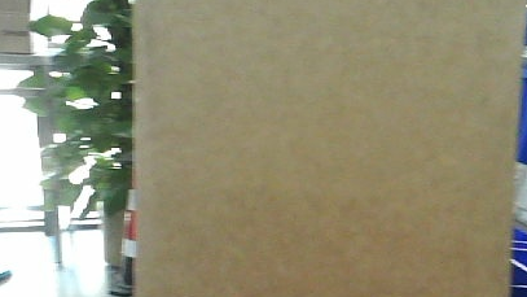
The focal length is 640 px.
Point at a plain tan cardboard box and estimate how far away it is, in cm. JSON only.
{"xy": [328, 256], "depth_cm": 8.3}
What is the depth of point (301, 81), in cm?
11.2
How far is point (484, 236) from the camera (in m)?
0.083
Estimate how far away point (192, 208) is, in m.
0.082
